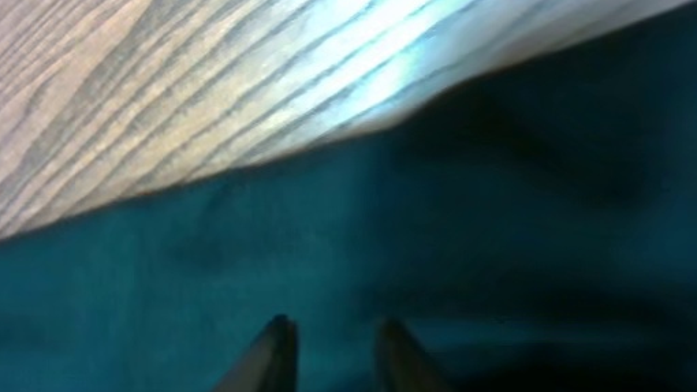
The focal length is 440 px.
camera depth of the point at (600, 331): 16 cm
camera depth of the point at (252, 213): 18 cm
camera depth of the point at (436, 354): 18 cm
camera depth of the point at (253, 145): 17 cm
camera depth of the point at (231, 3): 15 cm
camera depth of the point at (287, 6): 14 cm
